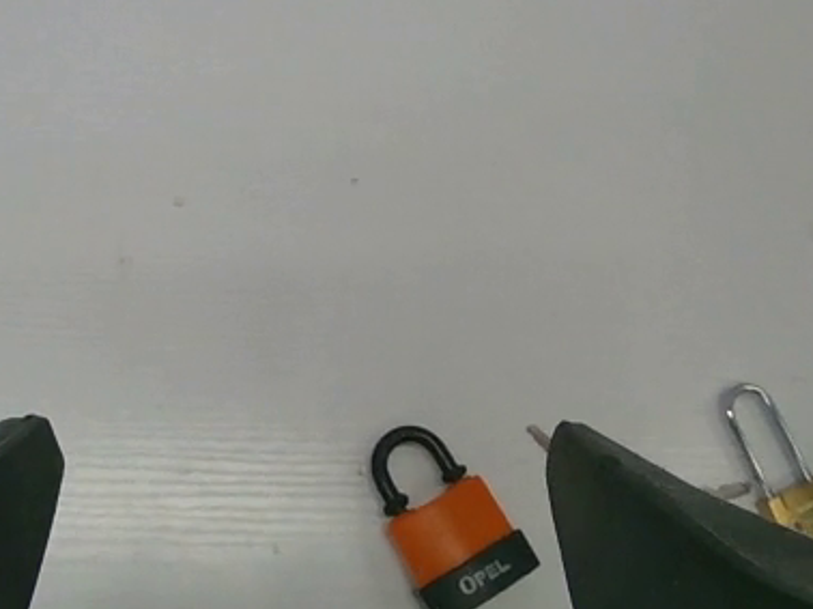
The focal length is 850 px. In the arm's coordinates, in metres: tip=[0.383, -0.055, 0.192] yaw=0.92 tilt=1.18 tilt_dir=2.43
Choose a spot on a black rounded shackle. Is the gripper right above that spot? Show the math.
Black rounded shackle: at (405, 435)
Spot straight below the gripper: (244, 515)
Gap right in the image ≈ 0.063 m
Gap up in the image ≈ 0.031 m
Image right, in the arm's axes = (cos(yaw), sin(yaw)) = (cos(0.92), sin(0.92)) = (0.606, 0.796)
Image up, in the arm's axes = (-sin(yaw), cos(yaw)) = (-0.796, 0.606)
Move = gap right * image right + gap up * image up = 0.063 * (0.606, 0.796) + 0.031 * (-0.796, 0.606) = (0.014, 0.069) m
Target = tip + move = (0.383, -0.055) + (0.014, 0.069) = (0.397, 0.014) m
Length of the move = sqrt(0.014^2 + 0.069^2) = 0.070 m
Lined up (within 0.02 m)? 0.070 >= 0.02, so no
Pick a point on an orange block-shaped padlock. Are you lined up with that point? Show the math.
Orange block-shaped padlock: at (461, 549)
Spot straight below the gripper: (244, 515)
Gap right in the image ≈ 0.080 m
Gap up in the image ≈ -0.012 m
Image right, in the arm's axes = (cos(yaw), sin(yaw)) = (cos(0.92), sin(0.92)) = (0.606, 0.796)
Image up, in the arm's axes = (-sin(yaw), cos(yaw)) = (-0.796, 0.606)
Move = gap right * image right + gap up * image up = 0.080 * (0.606, 0.796) + (-0.012) * (-0.796, 0.606) = (0.058, 0.056) m
Target = tip + move = (0.383, -0.055) + (0.058, 0.056) = (0.441, 0.001) m
Length of the move = sqrt(0.058^2 + 0.056^2) = 0.081 m
Lined up (within 0.02 m)? 0.081 >= 0.02, so no
